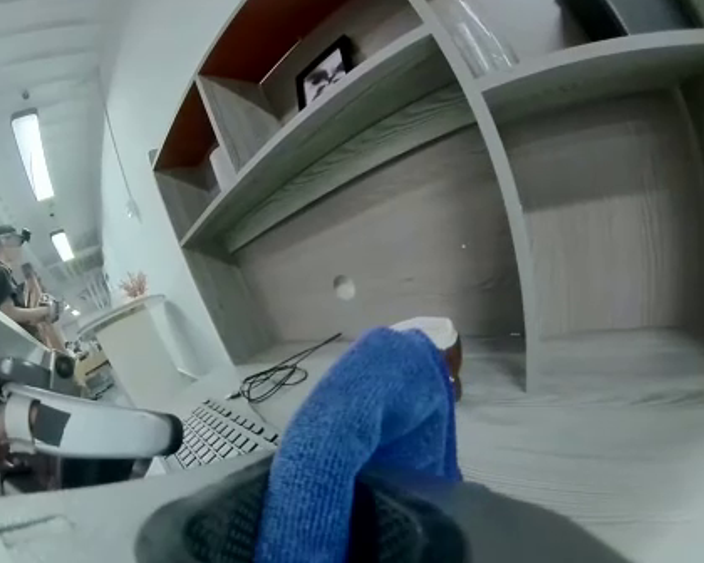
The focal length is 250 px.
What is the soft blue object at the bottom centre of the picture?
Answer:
It is a blue cloth.
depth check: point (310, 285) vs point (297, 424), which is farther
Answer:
point (310, 285)
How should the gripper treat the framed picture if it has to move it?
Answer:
Hold it gently by the edges of its frame and keep it upright so that it doesn't fall or break.
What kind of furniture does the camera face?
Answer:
It faces a grey wood-grain desk with built-in shelves above it.
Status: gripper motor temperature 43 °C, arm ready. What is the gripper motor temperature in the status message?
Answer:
The gripper motor temperature is 43 °C.
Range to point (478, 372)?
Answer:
281 millimeters
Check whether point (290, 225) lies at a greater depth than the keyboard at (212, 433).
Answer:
yes
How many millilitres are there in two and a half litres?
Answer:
There are 2,500 millilitres in two and a half litres.
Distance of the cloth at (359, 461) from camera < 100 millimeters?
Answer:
yes
